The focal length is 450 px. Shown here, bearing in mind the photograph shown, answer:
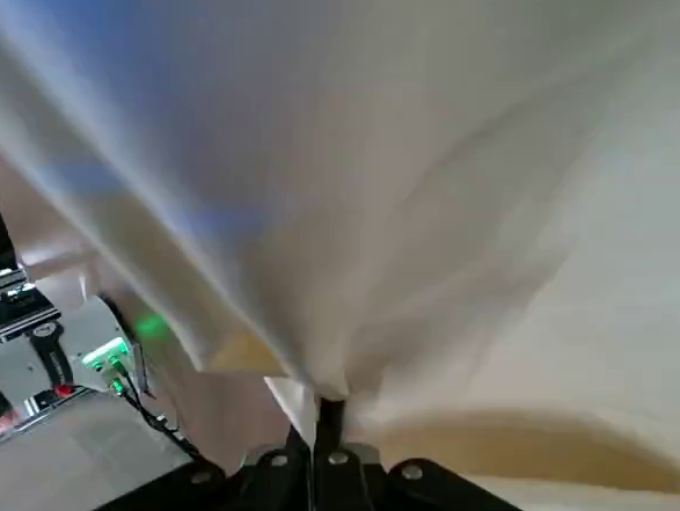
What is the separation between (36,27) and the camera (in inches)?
9.27

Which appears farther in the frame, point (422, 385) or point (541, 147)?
point (422, 385)

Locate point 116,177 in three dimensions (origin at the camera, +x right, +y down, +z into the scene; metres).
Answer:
(-0.135, -0.047, 0.272)

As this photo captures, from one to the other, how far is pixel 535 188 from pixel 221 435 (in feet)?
2.366

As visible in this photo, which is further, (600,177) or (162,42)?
(162,42)

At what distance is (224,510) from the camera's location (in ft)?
0.284

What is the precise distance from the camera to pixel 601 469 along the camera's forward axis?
20.1 centimetres

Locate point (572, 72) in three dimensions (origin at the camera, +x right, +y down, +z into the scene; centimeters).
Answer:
(9.4, -7.4, 17.8)

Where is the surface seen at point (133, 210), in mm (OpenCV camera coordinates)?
(-125, -27, 275)

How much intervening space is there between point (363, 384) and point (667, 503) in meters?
0.142

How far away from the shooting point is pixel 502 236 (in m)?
0.206

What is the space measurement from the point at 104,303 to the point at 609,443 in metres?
0.902

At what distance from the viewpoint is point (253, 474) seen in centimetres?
10.4

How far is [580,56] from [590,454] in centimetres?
17.5

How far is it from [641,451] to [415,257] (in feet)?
0.433

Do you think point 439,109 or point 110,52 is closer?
point 439,109

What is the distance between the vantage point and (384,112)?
0.202m

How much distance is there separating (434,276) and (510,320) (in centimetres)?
4.2

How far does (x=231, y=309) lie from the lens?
0.254m

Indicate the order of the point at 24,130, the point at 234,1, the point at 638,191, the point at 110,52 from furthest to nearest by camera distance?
the point at 24,130 → the point at 110,52 → the point at 234,1 → the point at 638,191

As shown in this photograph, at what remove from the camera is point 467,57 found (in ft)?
0.612

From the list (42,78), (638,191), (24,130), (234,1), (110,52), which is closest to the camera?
(638,191)

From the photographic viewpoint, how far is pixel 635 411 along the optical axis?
19.5cm
